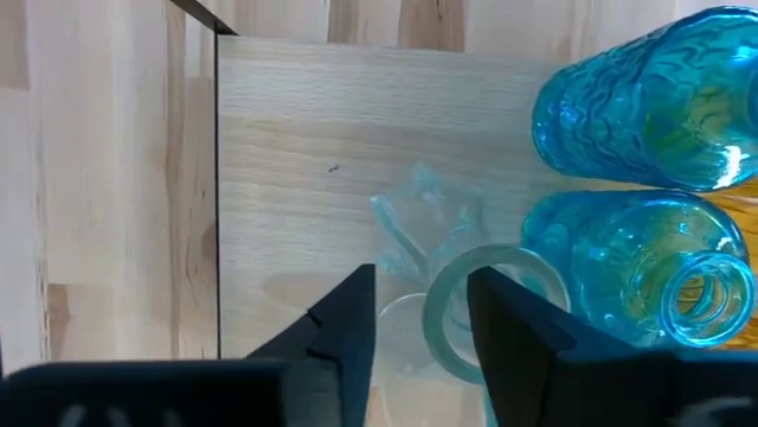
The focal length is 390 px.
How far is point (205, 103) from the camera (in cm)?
24.6
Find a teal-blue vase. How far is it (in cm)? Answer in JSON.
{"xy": [646, 113], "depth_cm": 13.0}
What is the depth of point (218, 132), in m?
0.206
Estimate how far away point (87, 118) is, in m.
0.243
